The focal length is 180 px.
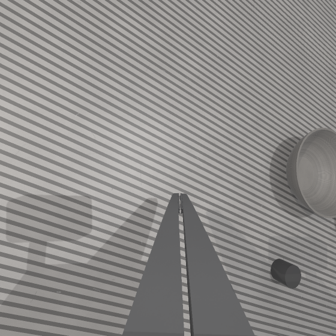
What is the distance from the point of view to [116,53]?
231 mm

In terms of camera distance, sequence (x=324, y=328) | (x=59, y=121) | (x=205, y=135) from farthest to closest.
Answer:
(x=324, y=328) > (x=205, y=135) > (x=59, y=121)

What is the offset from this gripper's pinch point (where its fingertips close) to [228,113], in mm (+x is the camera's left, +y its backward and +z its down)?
(-83, -106, -110)

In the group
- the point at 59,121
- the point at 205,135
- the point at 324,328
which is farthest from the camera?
the point at 324,328

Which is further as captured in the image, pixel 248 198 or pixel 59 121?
pixel 248 198

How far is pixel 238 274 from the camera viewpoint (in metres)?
0.266

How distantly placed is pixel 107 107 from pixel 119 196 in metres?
0.109

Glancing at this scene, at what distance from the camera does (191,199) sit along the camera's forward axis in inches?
9.87

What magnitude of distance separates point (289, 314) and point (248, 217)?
0.174 m

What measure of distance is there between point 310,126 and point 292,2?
0.240 metres

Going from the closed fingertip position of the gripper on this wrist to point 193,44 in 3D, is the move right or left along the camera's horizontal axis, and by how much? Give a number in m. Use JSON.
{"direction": "right", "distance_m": 0.027}

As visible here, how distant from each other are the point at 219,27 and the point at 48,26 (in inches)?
9.42

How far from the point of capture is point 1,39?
0.193 meters

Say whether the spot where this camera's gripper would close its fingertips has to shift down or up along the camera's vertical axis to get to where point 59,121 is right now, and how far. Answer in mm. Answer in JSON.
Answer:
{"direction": "up", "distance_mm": 79}

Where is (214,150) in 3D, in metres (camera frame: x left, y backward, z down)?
(-0.068, -0.269, -0.026)

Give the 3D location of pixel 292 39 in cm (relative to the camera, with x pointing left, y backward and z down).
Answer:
(-23.2, -34.3, -24.1)

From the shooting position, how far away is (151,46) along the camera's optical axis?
0.248 m

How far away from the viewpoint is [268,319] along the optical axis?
10.94 inches

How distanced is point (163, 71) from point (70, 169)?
0.572 feet

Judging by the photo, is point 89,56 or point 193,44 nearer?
point 89,56

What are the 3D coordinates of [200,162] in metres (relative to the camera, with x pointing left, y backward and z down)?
(-0.046, -0.260, -0.008)

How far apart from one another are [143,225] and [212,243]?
104 millimetres

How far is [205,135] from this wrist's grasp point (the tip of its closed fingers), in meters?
0.123

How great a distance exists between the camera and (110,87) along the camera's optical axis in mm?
226

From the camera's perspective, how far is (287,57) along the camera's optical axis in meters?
0.335

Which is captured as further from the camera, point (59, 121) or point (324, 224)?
point (324, 224)

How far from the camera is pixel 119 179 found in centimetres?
22.1
